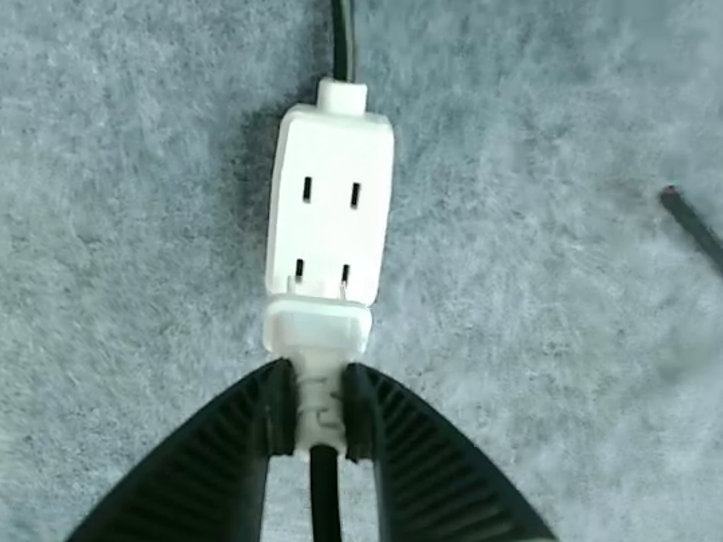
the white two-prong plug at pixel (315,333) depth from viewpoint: 138 millimeters
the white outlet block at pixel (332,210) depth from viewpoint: 143 millimeters
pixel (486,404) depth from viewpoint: 216 millimeters
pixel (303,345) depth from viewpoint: 136 millimeters
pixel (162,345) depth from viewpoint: 202 millimeters
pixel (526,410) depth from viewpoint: 218 millimeters
